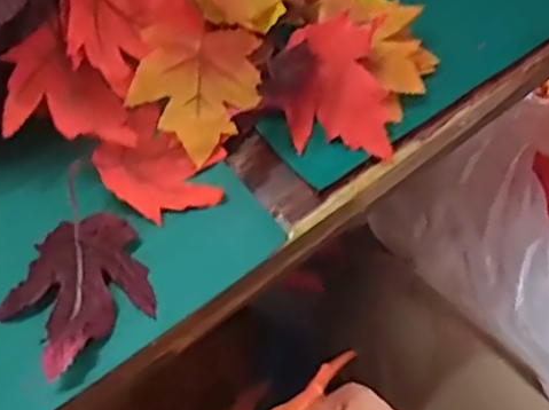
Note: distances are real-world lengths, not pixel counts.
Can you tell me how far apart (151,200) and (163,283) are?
0.169 feet

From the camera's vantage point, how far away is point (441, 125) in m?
0.422

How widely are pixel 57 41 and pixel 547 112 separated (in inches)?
20.43

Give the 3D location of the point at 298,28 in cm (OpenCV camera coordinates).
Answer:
(1.6, -11.6, 43.3)

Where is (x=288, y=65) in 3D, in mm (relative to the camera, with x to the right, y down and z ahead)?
(9, -88, 420)

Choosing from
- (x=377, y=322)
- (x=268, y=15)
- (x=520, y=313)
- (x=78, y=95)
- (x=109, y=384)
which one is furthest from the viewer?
(x=377, y=322)

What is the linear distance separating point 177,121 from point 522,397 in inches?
13.65

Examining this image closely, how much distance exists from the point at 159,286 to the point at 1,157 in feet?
0.474

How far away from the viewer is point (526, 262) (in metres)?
0.537

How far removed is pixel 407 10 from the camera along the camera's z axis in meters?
0.439

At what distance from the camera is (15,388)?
1.143 ft

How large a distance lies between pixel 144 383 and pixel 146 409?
0.033m

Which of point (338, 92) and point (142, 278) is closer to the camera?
point (142, 278)

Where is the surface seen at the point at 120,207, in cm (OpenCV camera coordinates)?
(-9.0, 0.2, 38.6)

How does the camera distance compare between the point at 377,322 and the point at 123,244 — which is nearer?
the point at 123,244

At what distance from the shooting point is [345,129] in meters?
0.408

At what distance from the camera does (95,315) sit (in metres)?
0.353

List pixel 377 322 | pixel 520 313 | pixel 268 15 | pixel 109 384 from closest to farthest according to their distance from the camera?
pixel 109 384, pixel 268 15, pixel 520 313, pixel 377 322

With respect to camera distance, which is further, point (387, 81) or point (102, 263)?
point (387, 81)

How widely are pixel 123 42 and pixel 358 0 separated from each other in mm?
154

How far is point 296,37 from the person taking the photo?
1.400 ft

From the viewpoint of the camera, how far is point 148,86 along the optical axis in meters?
0.395

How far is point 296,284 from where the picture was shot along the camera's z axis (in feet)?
2.659
